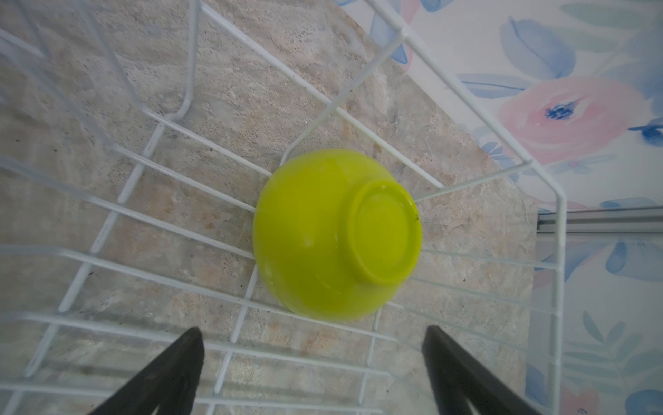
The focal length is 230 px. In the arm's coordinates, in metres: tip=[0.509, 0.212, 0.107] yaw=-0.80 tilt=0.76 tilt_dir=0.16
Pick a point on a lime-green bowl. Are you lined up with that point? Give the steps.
Lime-green bowl: at (322, 233)
Going straight down, the gripper lands at: (254, 297)
Gap right in the image ≈ 0.013 m
Gap up in the image ≈ 0.040 m
Image right, in the arm's axes = (cos(yaw), sin(yaw)) = (cos(-0.80), sin(-0.80)) = (0.697, -0.717)
Image up, in the arm's axes = (-sin(yaw), cos(yaw)) = (0.717, 0.697)
Move = gap right × image right + gap up × image up = 0.013 × (0.697, -0.717) + 0.040 × (0.717, 0.697) = (0.038, 0.019) m
Goal = tip + move = (0.509, 0.212) + (0.038, 0.019) = (0.547, 0.231) m
Length of the move = √(0.038² + 0.019²) = 0.042 m
Lined up (within 0.02 m)? 0.042 ≥ 0.02, so no
